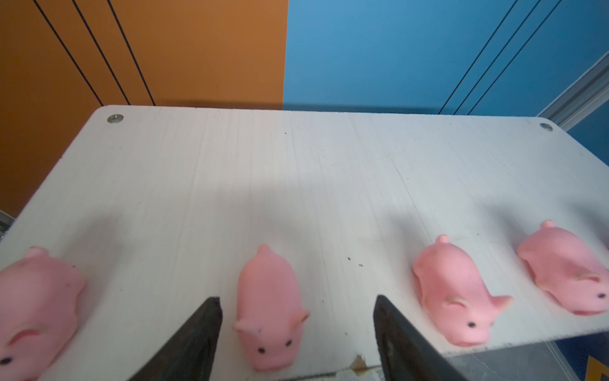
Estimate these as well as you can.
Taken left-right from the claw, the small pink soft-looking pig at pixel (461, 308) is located 0.08m to the right.
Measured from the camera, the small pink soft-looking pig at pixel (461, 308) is 0.10m away.
